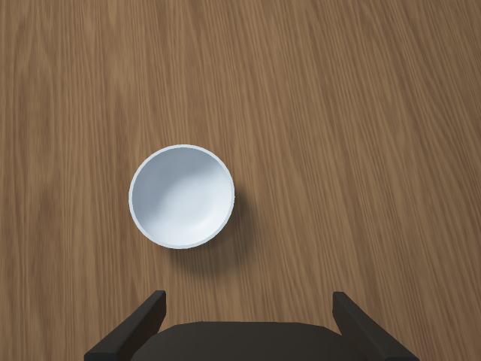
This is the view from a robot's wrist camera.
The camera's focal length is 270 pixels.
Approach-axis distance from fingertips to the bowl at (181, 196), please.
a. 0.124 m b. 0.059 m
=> a. 0.124 m
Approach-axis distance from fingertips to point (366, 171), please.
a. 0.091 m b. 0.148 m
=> b. 0.148 m
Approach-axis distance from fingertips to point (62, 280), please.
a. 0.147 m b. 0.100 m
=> b. 0.100 m
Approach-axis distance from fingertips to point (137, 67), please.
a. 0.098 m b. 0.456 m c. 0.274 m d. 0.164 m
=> d. 0.164 m
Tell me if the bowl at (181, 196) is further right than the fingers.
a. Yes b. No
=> b. No
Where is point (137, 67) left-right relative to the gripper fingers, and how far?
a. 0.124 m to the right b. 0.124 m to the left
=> b. 0.124 m to the left
